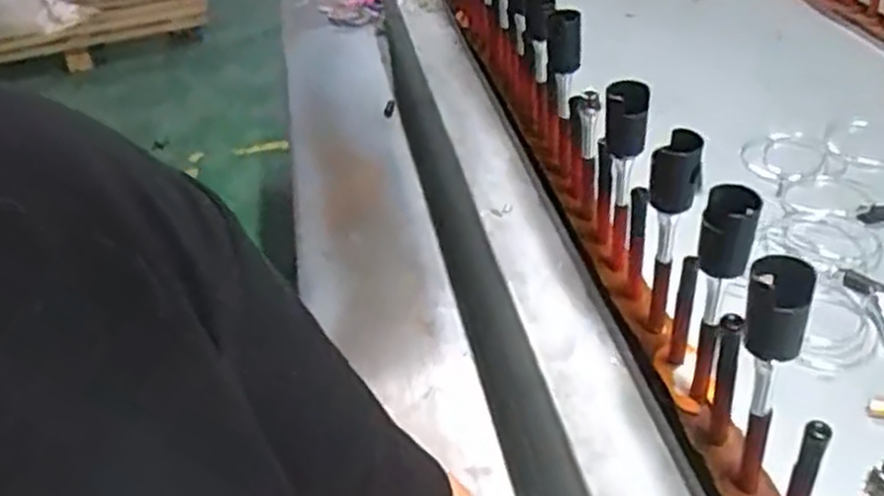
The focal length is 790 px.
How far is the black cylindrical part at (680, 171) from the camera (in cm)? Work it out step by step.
Edges: (679, 128), (672, 214)
Physical span ≈ 7.8 cm
Span in the image = √((679 − 672)² + (214 − 128)²) = 86 px
Depth = focal length × physical span / span in the image = 790 × 7.8 / 86 = 71.7 cm
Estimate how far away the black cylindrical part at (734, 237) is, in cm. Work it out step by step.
Edges: (739, 184), (717, 278)
Physical span ≈ 7.8 cm
Span in the image = √((739 − 717)² + (278 − 184)²) = 97 px
Depth = focal length × physical span / span in the image = 790 × 7.8 / 97 = 63.5 cm
